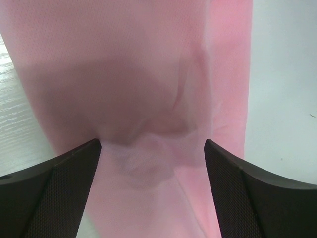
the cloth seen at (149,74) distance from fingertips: 5.1 cm
